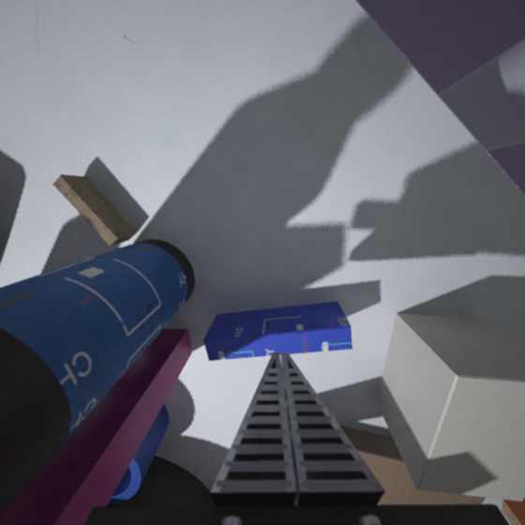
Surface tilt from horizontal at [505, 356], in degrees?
90
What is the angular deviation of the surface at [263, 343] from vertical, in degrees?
90
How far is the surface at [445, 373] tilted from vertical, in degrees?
0
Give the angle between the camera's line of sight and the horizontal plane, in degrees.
73
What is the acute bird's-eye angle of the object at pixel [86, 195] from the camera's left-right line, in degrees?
53
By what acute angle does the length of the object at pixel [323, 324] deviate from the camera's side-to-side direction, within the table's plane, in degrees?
9
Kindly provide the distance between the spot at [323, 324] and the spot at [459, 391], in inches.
3
